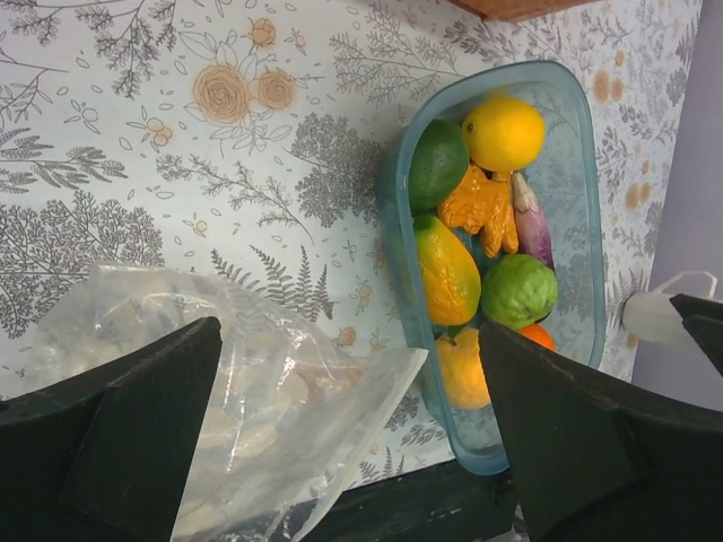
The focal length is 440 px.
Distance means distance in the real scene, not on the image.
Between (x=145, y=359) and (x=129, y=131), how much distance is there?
0.750ft

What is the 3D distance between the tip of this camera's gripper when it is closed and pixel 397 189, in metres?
0.181

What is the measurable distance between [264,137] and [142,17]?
10.4 cm

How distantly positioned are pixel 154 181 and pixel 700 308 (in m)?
0.497

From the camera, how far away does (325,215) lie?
14.49 inches

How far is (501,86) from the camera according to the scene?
0.351m

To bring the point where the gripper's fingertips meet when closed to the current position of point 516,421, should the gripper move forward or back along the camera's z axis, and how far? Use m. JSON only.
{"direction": "back", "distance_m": 0.034}

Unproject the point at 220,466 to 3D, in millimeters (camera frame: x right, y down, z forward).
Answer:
(-105, 152, 349)

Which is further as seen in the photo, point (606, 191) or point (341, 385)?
point (606, 191)

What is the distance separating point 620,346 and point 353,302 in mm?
536

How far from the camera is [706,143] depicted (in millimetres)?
706

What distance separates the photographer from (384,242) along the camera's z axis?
404 millimetres

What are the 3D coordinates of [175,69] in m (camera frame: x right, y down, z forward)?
(-0.116, -0.135, 0.288)

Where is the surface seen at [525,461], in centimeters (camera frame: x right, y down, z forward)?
(4.3, 4.6, 11.0)

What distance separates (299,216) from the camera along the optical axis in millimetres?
355

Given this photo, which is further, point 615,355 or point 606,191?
point 615,355

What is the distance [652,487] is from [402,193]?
263mm

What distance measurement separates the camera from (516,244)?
1.515 feet

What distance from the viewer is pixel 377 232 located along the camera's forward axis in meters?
0.400

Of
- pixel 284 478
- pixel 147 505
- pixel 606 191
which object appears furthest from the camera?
pixel 606 191

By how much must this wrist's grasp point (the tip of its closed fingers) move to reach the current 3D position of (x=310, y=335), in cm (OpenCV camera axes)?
(-3.5, 3.3, 22.7)

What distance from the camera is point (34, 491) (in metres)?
0.064

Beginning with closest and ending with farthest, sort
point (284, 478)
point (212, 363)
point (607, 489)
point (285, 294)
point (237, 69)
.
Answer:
1. point (607, 489)
2. point (212, 363)
3. point (237, 69)
4. point (285, 294)
5. point (284, 478)

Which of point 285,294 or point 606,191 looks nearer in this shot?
point 285,294

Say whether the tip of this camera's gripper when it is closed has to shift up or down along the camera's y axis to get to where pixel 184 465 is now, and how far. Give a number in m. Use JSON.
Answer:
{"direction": "down", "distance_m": 0.034}

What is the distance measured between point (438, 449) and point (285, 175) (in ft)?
1.135

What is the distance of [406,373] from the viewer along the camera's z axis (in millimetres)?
340
